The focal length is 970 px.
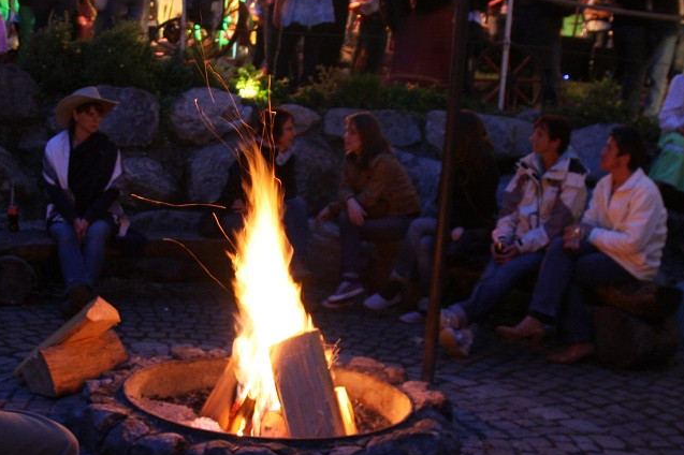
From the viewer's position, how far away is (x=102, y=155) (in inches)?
282

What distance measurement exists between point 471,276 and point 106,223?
2.79 metres

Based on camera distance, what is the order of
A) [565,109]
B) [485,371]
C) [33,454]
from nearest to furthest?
[33,454] → [485,371] → [565,109]

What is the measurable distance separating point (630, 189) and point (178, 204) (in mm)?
3960

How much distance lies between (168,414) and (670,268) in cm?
561

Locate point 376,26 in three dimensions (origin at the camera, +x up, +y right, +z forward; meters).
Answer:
(2.22, 0.38, 10.74)

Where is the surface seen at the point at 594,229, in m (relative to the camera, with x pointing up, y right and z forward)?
(-0.01, 1.78, 6.82)

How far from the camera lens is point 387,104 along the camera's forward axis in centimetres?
938

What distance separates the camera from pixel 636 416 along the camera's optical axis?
559cm

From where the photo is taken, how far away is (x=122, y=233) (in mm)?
7220

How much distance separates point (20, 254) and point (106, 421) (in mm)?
3030

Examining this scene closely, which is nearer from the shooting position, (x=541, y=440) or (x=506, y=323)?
(x=541, y=440)

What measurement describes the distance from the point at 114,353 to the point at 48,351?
36 centimetres

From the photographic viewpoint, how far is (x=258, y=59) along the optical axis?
1050cm

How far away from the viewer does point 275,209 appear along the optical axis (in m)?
7.12

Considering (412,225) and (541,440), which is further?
(412,225)

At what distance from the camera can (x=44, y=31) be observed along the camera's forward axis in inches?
347

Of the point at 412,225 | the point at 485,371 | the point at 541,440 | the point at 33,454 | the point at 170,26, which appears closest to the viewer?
the point at 33,454

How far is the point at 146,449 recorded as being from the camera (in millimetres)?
4131

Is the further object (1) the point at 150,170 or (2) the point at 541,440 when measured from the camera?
(1) the point at 150,170

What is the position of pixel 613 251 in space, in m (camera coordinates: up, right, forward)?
(-0.17, 1.86, 6.64)

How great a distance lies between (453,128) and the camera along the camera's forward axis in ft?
16.9

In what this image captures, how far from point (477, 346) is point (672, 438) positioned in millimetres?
1940
